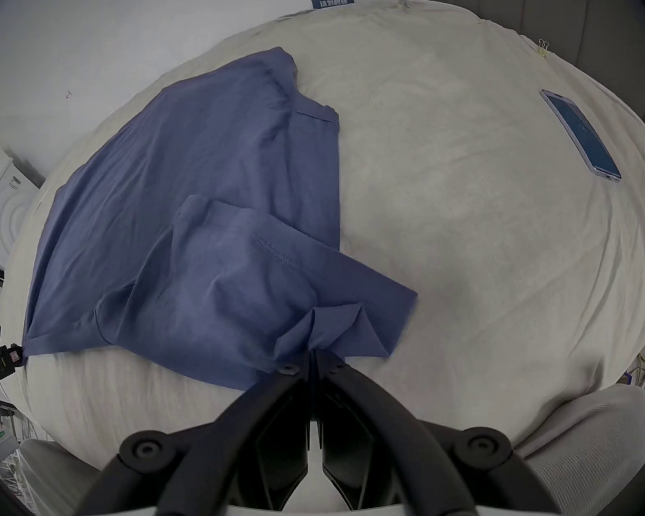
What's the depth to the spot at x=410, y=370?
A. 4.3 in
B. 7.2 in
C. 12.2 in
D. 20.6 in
A

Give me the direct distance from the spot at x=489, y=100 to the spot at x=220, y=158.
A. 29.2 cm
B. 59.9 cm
A

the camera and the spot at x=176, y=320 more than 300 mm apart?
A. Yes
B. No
B

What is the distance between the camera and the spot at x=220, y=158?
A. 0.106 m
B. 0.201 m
B

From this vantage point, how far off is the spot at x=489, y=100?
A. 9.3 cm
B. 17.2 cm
B

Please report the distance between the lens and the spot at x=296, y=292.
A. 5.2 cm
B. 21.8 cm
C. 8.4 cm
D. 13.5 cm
D

